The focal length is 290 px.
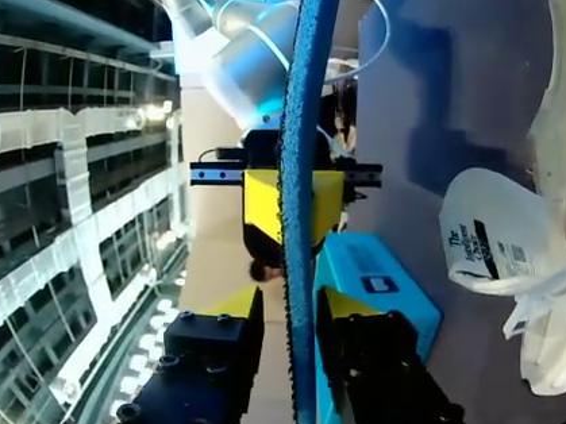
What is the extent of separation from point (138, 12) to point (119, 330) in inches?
268.24

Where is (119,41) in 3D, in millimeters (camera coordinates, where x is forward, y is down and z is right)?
(4324, -3331, -3382)

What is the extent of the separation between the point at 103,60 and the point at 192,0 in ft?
19.059

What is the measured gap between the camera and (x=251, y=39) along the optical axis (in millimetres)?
298

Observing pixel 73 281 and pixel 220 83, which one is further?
pixel 73 281

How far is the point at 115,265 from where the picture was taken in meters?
5.100

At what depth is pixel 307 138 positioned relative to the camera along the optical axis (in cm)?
6.9

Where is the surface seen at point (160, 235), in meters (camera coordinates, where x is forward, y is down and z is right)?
(6.598, 0.640, -3.023)

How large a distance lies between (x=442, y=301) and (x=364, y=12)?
201.5cm

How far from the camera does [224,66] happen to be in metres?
0.307

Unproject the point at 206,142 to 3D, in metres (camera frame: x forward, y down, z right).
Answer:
(2.328, -0.583, -0.662)

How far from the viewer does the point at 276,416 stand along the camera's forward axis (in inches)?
60.20

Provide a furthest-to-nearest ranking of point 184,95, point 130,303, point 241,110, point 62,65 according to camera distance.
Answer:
point 130,303, point 62,65, point 184,95, point 241,110

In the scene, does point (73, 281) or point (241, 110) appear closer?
point (241, 110)

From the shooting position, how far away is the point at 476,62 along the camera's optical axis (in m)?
0.265

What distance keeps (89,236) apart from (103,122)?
2.063m

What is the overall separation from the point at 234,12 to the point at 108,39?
585.3cm

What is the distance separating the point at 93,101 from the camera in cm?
445.1

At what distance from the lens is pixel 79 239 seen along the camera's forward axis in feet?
12.558

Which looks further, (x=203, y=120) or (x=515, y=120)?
(x=203, y=120)

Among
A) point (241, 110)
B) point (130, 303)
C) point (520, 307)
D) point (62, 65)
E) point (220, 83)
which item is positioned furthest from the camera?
point (130, 303)

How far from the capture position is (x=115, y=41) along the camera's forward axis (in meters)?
4.267

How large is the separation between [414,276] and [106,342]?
6.153 m
